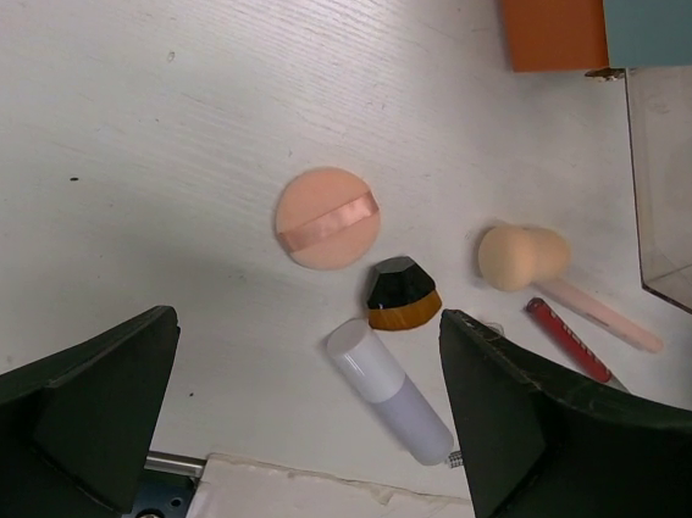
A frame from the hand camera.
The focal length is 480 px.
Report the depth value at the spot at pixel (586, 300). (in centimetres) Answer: Depth: 34.1 cm.
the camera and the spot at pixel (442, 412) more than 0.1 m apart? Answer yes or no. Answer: yes
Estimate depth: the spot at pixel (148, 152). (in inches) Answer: Maybe 9.7 in.
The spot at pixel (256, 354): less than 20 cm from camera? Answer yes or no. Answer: no
